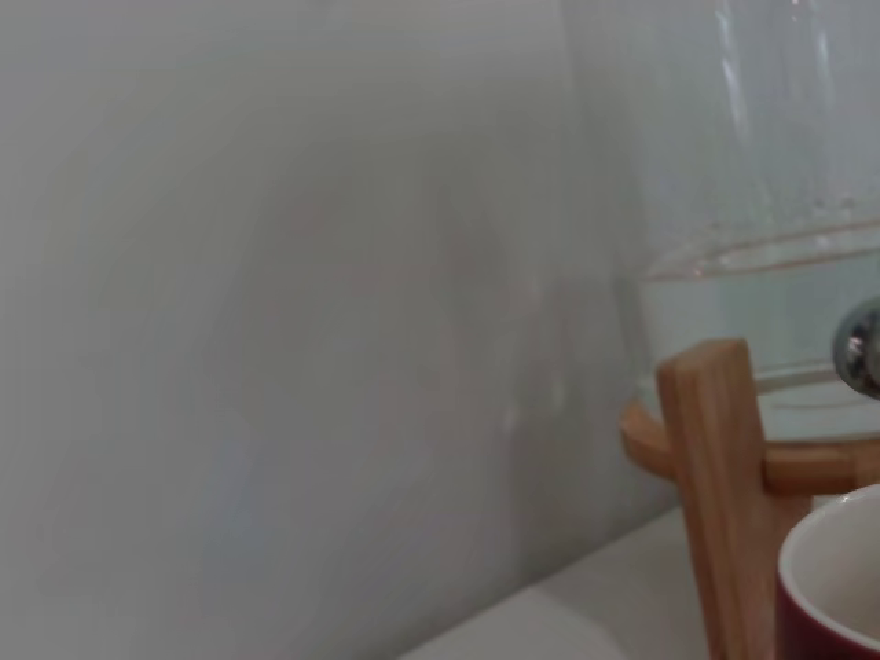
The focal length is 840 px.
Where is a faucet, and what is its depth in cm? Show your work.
Position in the image: (864, 349)
Opposite edges: (855, 308), (855, 391)
Size in pixels = 391 − 308 = 83 px
Real size ≈ 2.6 cm
Distance = focal length × real size ÷ size in pixels = 840 × 2.6 ÷ 83 = 26.3 cm
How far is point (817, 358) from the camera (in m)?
0.275
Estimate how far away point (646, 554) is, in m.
0.447
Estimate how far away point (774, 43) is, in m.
0.401
